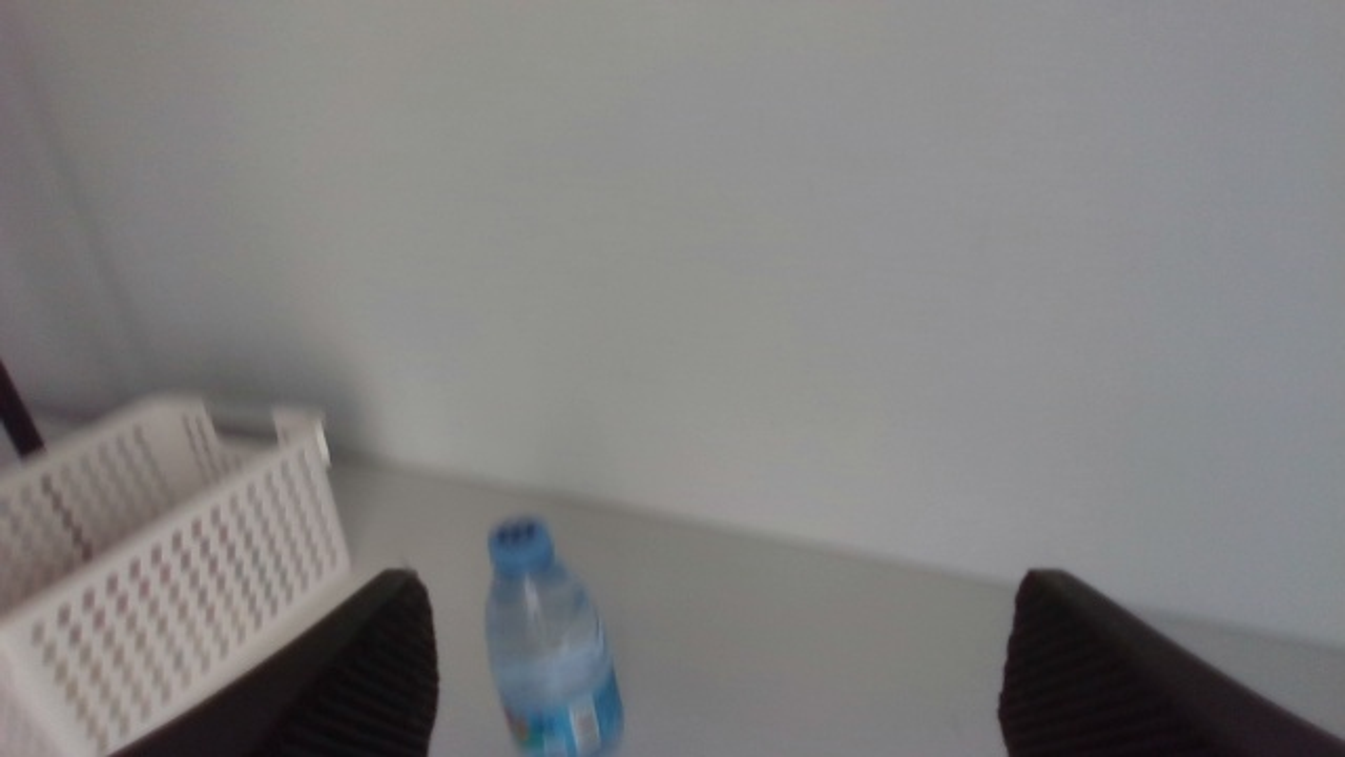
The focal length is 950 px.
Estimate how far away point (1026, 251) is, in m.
0.517
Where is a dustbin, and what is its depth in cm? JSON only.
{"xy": [158, 558], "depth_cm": 56.4}
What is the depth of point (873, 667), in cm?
58.3
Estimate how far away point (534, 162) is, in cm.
63.5
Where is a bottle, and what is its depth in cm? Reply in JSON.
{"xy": [553, 665], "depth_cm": 47.2}
